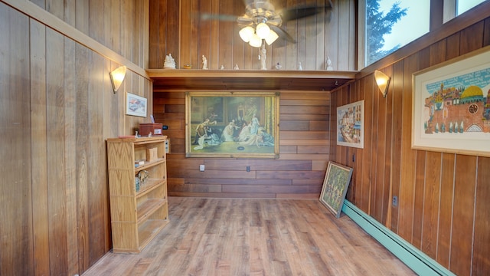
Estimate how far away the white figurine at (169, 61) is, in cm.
307.2
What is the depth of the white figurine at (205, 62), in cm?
323.0
